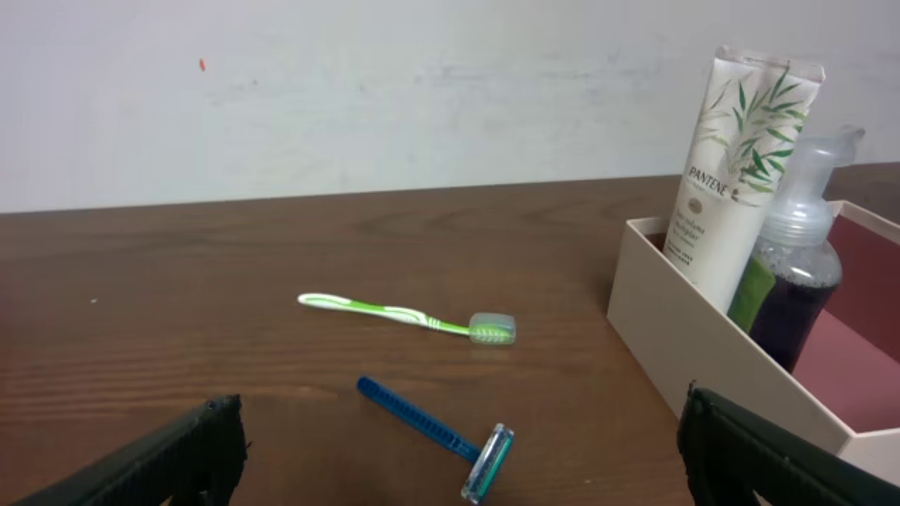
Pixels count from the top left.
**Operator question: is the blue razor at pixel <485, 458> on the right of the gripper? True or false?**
True.

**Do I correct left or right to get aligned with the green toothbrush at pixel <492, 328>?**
right

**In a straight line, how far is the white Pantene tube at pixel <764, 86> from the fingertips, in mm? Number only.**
245

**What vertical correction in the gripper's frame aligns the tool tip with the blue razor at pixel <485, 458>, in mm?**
down 146

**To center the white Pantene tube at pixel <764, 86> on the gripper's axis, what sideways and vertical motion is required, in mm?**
right 161 / up 47

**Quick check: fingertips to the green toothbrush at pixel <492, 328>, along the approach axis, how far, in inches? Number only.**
8.8

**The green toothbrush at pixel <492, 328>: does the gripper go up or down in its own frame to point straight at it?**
down

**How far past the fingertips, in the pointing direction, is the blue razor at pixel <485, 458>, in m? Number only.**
0.110

